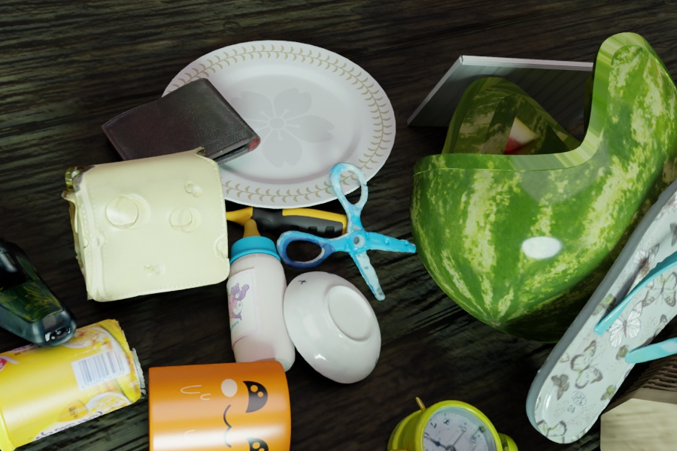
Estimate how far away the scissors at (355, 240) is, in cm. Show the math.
Edges: (360, 169), (287, 265)
True span across the line of sight: about 11.2 cm
Apparent span = sqrt((360 - 287)^2 + (265 - 169)^2) = 121 px
Focal length: about 690 px
Depth = focal length * true span / apparent span = 690 * 11.2 / 121 = 63.9 cm
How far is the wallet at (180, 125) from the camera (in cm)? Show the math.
Edges: (122, 159), (235, 109)
True span across the line of sight: about 11.7 cm
Apparent span = sqrt((235 - 122)^2 + (159 - 109)^2) = 124 px
Depth = focal length * true span / apparent span = 690 * 11.7 / 124 = 65.1 cm
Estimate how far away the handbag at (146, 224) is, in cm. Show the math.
Edges: (73, 237), (226, 213)
True span across the line of sight: about 12.6 cm
Apparent span = sqrt((226 - 73)^2 + (237 - 213)^2) = 155 px
Depth = focal length * true span / apparent span = 690 * 12.6 / 155 = 56.1 cm
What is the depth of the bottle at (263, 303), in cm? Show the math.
Edges: (248, 219), (265, 360)
True span across the line of sight: about 12.2 cm
Apparent span = sqrt((265 - 248)^2 + (360 - 219)^2) = 142 px
Depth = focal length * true span / apparent span = 690 * 12.2 / 142 = 59.3 cm
